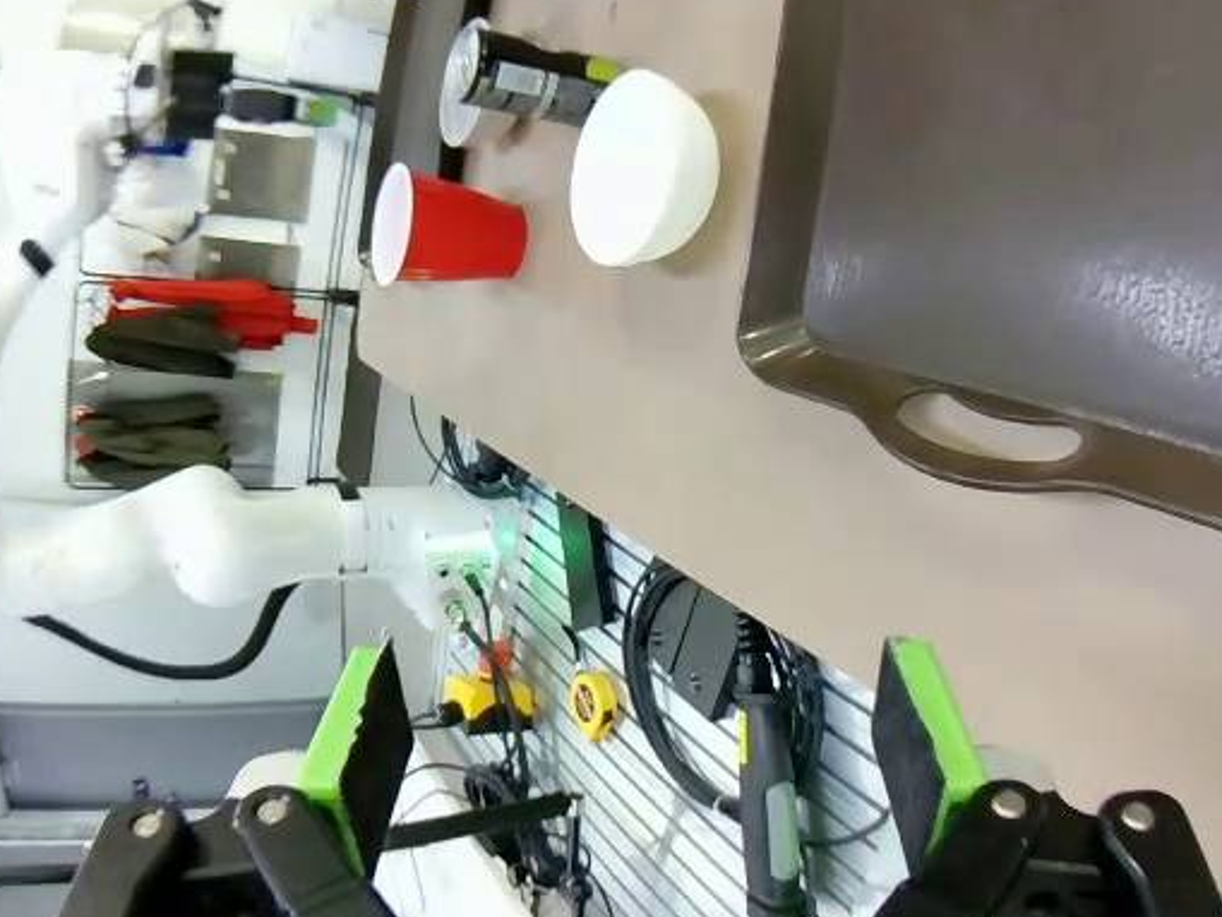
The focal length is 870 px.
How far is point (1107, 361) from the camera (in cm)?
27.9
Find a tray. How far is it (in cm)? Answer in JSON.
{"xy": [1067, 166], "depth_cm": 29.2}
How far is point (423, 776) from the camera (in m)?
1.096
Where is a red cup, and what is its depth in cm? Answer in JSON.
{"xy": [438, 229], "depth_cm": 64.9}
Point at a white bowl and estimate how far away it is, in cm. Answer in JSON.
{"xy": [647, 157], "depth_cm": 46.0}
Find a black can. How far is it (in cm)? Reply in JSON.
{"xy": [502, 73], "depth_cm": 52.6}
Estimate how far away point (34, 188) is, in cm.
64.6
